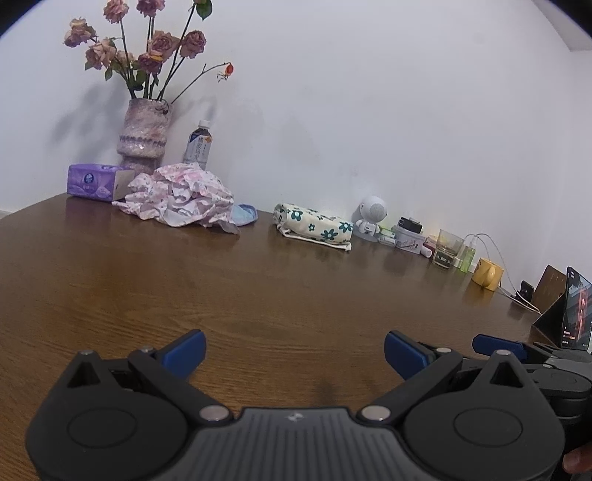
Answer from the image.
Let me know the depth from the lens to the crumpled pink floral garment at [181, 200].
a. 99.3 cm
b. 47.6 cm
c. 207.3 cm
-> b. 47.6 cm
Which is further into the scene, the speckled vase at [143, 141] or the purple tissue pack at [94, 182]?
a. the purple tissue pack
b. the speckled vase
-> b. the speckled vase
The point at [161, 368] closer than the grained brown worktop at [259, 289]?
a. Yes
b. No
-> a. Yes
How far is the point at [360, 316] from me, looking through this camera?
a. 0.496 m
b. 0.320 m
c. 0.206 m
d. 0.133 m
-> b. 0.320 m
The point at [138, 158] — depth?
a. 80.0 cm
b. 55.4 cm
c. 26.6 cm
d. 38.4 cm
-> b. 55.4 cm
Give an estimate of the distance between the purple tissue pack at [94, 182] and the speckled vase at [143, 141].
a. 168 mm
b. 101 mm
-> a. 168 mm
